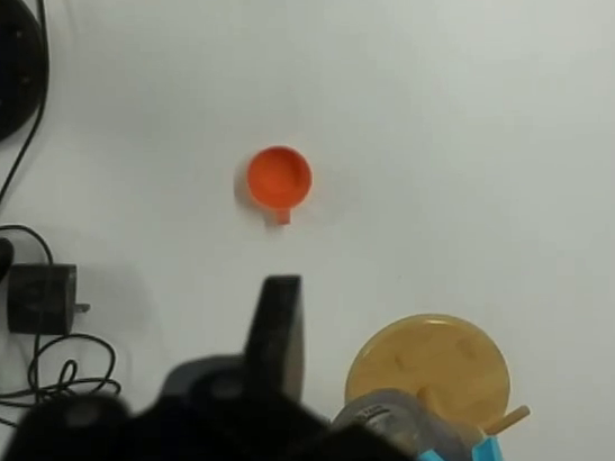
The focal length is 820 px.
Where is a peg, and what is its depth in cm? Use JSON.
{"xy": [512, 419], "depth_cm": 83.5}
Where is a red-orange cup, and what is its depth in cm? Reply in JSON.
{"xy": [279, 177], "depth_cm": 75.0}
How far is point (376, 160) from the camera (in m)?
0.772
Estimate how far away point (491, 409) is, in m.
0.828
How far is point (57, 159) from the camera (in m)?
0.761
